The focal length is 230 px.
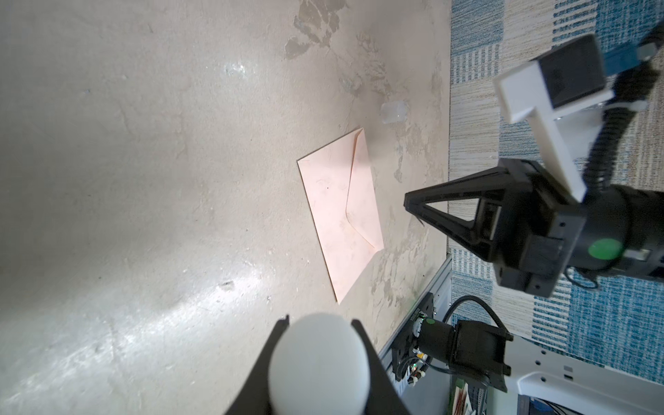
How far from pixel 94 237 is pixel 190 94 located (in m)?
0.089

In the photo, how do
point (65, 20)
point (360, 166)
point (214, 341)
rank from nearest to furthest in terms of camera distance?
1. point (65, 20)
2. point (214, 341)
3. point (360, 166)

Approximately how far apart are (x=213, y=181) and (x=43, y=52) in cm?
8.9

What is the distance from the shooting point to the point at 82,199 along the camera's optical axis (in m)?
0.111

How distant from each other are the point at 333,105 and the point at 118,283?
0.218 meters

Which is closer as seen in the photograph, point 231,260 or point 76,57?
point 76,57

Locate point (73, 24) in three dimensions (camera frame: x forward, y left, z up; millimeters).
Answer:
(106, 112, 75)

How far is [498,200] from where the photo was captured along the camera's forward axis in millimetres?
176

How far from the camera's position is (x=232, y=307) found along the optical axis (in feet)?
0.564

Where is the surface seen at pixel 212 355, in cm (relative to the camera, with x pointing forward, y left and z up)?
(16.3, 7.4, -10.2)

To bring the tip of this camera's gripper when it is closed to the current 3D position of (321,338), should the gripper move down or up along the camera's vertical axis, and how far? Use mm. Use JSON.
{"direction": "up", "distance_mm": 18}

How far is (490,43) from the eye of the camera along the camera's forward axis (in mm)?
566

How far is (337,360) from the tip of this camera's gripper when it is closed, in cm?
4.2

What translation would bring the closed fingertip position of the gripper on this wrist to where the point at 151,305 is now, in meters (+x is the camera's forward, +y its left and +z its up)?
(0.040, 0.095, -0.006)

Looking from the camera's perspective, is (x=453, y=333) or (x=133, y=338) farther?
(x=453, y=333)

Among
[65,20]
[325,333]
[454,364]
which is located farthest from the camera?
[454,364]

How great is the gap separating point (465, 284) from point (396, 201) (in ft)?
1.610

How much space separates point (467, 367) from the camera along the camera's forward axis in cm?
36.0

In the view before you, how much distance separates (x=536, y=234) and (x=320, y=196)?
0.545 feet

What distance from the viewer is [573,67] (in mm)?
136

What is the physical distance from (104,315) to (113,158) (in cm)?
7.6

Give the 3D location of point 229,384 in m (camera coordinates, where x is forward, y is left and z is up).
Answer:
(0.174, 0.066, -0.128)

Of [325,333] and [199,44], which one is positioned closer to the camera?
[325,333]

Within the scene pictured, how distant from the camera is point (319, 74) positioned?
0.228m

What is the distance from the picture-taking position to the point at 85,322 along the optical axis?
114 millimetres

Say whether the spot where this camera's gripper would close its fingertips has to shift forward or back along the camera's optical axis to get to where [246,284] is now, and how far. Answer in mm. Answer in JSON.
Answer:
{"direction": "forward", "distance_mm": 85}

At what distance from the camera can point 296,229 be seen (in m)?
0.215
